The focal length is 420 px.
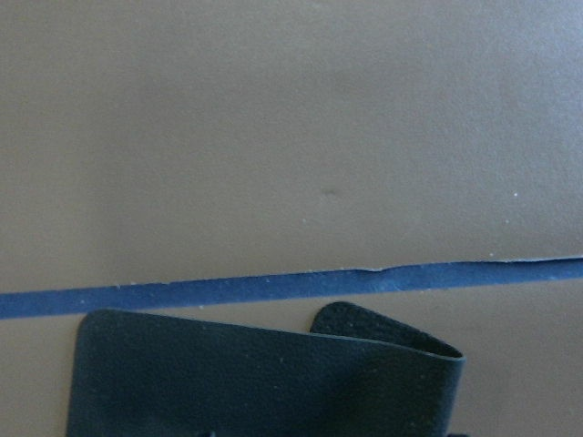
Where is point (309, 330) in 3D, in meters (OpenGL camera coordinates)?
(0.007, -0.045, -0.166)

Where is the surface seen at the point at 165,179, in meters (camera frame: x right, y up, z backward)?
(-0.050, 0.015, -0.165)

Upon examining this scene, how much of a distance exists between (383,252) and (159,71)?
0.113 meters

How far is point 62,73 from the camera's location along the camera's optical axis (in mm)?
164

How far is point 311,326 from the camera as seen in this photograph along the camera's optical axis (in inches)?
6.55

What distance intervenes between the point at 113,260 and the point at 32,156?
0.170 feet

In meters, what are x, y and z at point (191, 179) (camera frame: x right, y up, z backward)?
(-0.040, 0.015, -0.165)

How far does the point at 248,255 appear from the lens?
16.6cm

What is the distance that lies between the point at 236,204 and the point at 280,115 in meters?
0.039

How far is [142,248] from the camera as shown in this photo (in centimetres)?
16.5

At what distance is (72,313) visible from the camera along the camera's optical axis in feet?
0.542

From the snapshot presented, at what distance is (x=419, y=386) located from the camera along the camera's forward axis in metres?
0.157

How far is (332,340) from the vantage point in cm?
15.8

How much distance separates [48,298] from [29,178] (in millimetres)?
47

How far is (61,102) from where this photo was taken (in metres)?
0.165

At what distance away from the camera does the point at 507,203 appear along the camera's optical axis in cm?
16.7

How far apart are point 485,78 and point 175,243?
13.9 centimetres

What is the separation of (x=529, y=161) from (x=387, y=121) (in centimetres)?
5.9
